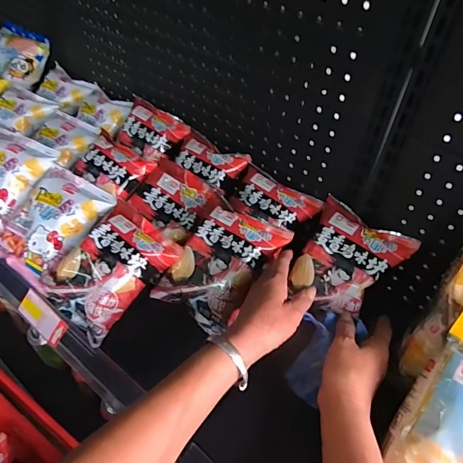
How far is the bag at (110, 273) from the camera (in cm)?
52.5
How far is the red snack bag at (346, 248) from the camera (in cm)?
52.7
